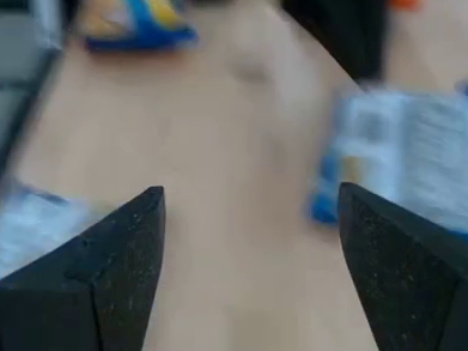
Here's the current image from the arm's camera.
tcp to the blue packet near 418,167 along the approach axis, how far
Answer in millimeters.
Close to 129 millimeters.
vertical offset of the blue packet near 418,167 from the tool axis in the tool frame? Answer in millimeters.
Go 46 millimeters down.
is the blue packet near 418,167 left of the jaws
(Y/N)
N
